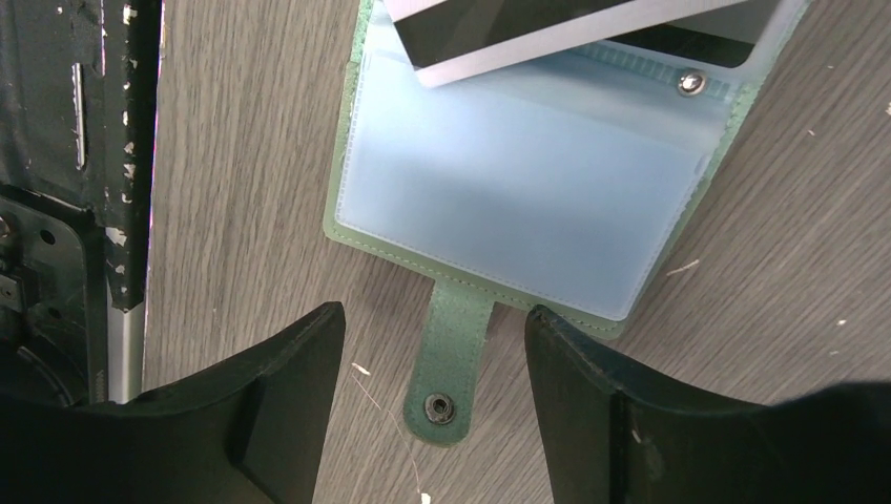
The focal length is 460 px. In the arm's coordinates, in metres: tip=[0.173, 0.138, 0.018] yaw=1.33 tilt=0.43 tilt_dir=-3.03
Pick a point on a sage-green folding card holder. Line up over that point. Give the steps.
Sage-green folding card holder: pixel (521, 175)
Where the gripper would land: (431, 309)
Offset right in the picture ≈ 0.026 m
Offset up in the picture ≈ 0.049 m
Picture right, in the arm's axes = (cos(yaw), sin(yaw)) = (cos(1.33), sin(1.33)) = (0.238, 0.971)
Picture up, in the arm's axes = (-sin(yaw), cos(yaw)) = (-0.971, 0.238)
Move = offset right × picture right + offset up × picture up = 0.026 × (0.238, 0.971) + 0.049 × (-0.971, 0.238) = (-0.041, 0.037) m
New position = tip + move = (0.173, 0.138) + (-0.041, 0.037) = (0.132, 0.175) m
Distance to move = √((-0.041)² + 0.037²) = 0.055 m
Lined up already (within 0.02 m)? 0.055 ≥ 0.02, so no
